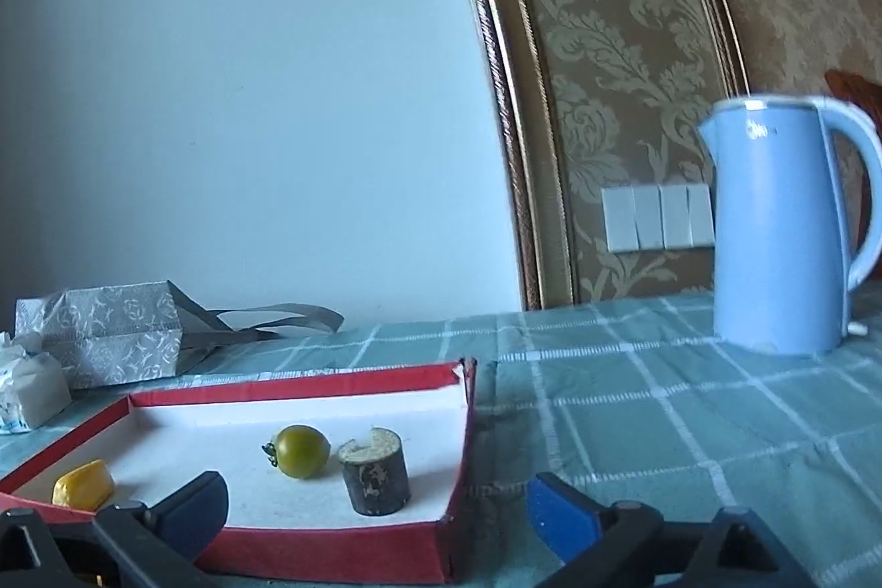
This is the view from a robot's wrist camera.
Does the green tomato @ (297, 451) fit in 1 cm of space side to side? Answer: no
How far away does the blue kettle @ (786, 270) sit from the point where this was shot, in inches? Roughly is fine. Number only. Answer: 13
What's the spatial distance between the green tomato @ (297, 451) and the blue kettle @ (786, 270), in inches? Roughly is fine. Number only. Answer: 17
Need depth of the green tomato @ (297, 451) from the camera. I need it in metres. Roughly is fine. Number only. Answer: 0.30
